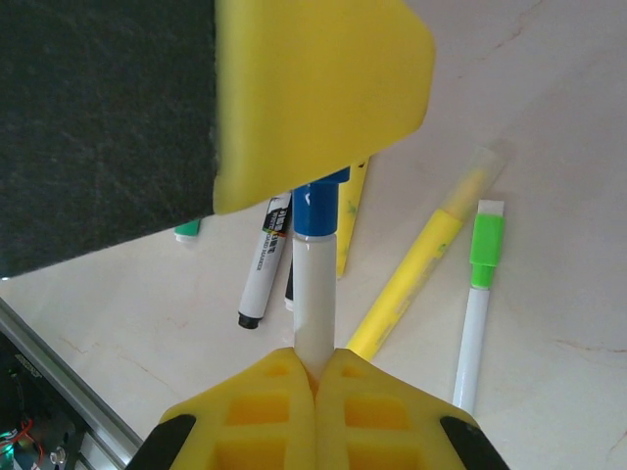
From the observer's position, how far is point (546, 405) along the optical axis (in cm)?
17.8

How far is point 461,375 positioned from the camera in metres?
0.195

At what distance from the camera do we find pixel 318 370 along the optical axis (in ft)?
0.265

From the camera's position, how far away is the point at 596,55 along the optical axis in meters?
0.172

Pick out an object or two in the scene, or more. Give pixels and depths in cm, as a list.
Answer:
- green cap (487,240): 18.2 cm
- held pen (313,305): 8.2 cm
- yellow highlighter (407,279): 19.8 cm

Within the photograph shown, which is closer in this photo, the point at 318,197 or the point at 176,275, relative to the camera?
the point at 318,197

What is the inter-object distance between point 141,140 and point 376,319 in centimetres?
17.8

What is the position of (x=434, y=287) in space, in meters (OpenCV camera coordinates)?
(0.065, 0.028, 0.203)

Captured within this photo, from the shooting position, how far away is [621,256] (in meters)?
0.166

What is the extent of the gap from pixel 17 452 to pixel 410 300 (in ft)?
1.402

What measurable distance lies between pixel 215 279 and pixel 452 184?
0.559ft

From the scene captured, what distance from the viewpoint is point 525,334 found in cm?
18.3

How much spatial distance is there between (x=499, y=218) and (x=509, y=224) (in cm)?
1.1

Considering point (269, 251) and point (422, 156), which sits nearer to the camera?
point (422, 156)

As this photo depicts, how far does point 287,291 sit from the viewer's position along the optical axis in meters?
0.231

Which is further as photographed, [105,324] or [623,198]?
[105,324]

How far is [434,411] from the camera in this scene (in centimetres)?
6.4

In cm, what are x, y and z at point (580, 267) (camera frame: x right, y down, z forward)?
(12.2, 1.5, 17.3)
